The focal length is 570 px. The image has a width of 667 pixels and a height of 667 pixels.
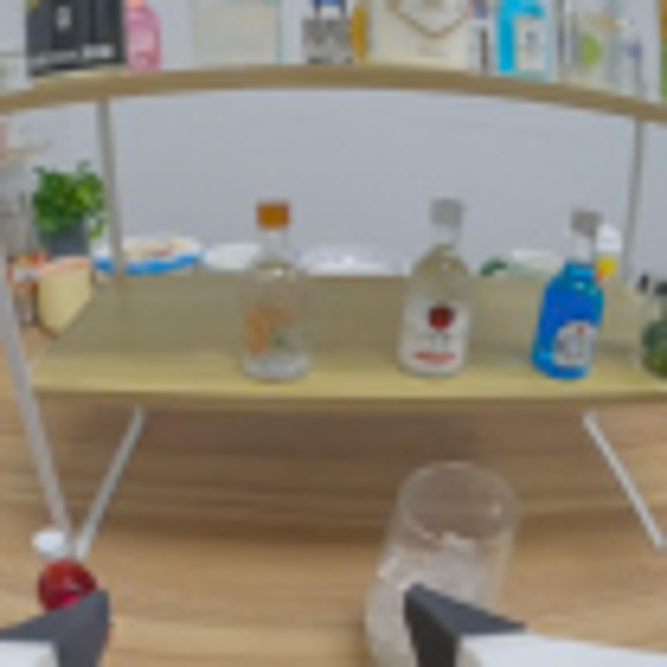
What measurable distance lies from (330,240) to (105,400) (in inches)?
74.10

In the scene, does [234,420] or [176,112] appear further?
[176,112]

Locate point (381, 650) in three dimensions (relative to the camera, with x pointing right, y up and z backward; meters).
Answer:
(0.034, -0.181, -0.285)

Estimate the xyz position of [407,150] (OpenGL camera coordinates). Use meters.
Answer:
(0.290, 0.675, -2.004)

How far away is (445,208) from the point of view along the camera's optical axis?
293 mm

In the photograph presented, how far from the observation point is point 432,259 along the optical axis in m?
0.302

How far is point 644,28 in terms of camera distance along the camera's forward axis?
1.793m

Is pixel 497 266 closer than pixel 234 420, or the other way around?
pixel 234 420

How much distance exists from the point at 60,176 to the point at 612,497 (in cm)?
143.1

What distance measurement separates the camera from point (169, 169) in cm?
198.6

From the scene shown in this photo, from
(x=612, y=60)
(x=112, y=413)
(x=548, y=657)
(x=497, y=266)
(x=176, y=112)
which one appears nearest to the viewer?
(x=548, y=657)

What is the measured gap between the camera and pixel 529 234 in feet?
7.071

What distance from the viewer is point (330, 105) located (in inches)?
75.74

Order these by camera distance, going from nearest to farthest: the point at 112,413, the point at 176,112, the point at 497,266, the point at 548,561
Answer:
the point at 548,561 < the point at 112,413 < the point at 497,266 < the point at 176,112

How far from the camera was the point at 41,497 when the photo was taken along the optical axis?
16.65 inches

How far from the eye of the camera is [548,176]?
2.060m

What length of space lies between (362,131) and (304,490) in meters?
1.746

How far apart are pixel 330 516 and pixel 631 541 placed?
0.262m

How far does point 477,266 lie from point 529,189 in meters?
0.377

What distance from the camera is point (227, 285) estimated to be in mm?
452

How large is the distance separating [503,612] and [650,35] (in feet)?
7.863

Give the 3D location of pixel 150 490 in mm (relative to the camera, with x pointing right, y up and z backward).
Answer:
(-153, -136, -448)

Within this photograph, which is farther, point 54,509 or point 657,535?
point 657,535
